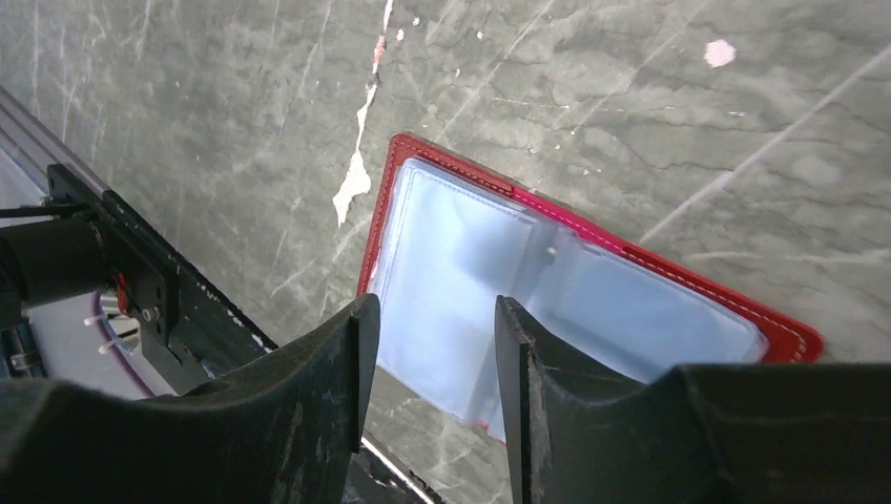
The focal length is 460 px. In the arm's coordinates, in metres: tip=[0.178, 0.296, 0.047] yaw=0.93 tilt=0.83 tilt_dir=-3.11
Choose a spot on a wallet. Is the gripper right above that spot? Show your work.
Wallet: at (474, 242)
Spot straight below the gripper: (488, 280)
Offset right in the picture ≈ -0.007 m
Offset up in the picture ≈ 0.014 m
Picture right, in the arm's axes = (cos(yaw), sin(yaw)) = (cos(0.93), sin(0.93)) = (0.598, 0.802)
Picture up, in the arm's axes = (-sin(yaw), cos(yaw)) = (-0.802, 0.598)
Move = offset right * picture right + offset up * picture up = -0.007 * (0.598, 0.802) + 0.014 * (-0.802, 0.598) = (-0.015, 0.003) m
Target = tip + move = (0.178, 0.296) + (-0.015, 0.003) = (0.163, 0.299) m
Length of the move = sqrt((-0.015)^2 + 0.003^2) = 0.015 m
Lined up (within 0.02 m)? 0.015 < 0.02, so yes
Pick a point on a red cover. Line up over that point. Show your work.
Red cover: at (793, 338)
Spot straight below the gripper: (488, 280)
Offset right in the picture ≈ 0.097 m
Offset up in the picture ≈ -0.001 m
Picture right, in the arm's axes = (cos(yaw), sin(yaw)) = (cos(0.93), sin(0.93)) = (0.598, 0.802)
Picture up, in the arm's axes = (-sin(yaw), cos(yaw)) = (-0.802, 0.598)
Move = offset right * picture right + offset up * picture up = 0.097 * (0.598, 0.802) + (-0.001) * (-0.802, 0.598) = (0.059, 0.077) m
Target = tip + move = (0.178, 0.296) + (0.059, 0.077) = (0.237, 0.373) m
Length of the move = sqrt(0.059^2 + 0.077^2) = 0.097 m
Lined up before moving (within 0.02 m)? 0.097 >= 0.02, so no
